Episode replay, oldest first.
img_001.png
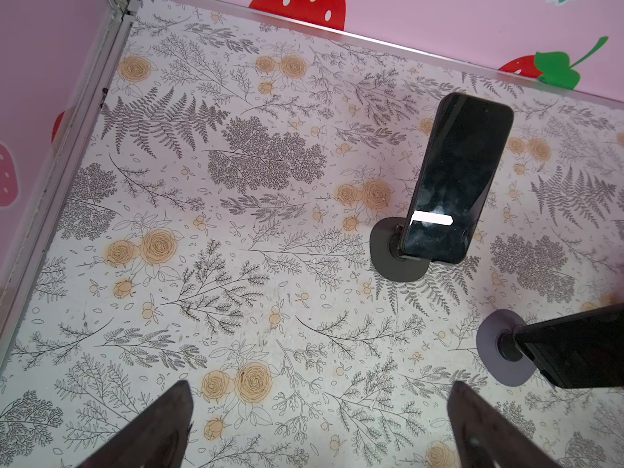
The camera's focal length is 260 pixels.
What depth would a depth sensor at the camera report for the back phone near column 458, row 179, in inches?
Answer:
9.6 inches
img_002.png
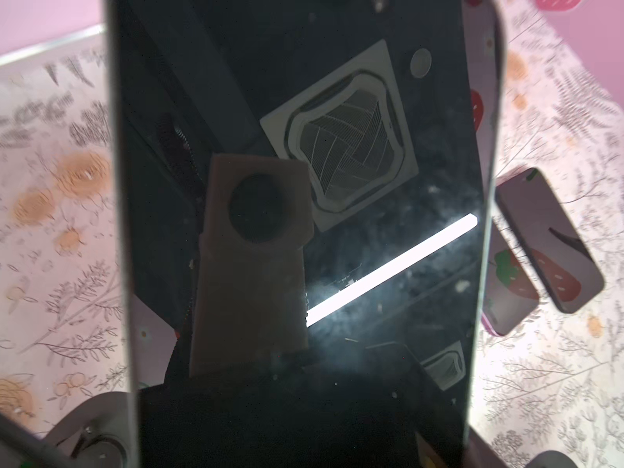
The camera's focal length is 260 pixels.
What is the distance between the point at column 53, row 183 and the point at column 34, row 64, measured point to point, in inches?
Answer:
4.3 inches
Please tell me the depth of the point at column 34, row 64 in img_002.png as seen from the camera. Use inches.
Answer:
9.6 inches
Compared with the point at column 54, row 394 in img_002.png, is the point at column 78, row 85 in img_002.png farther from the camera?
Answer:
yes
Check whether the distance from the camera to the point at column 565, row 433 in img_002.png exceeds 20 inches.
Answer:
no
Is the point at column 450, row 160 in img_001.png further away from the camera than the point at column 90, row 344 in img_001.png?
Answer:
no
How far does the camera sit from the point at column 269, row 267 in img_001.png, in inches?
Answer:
12.3 inches
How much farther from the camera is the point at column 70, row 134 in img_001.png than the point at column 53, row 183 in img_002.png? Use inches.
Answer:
4.5 inches
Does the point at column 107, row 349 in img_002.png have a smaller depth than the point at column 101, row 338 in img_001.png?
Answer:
yes
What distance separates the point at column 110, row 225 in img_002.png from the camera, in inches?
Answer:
8.5 inches
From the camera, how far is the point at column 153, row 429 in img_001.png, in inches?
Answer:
3.0 inches
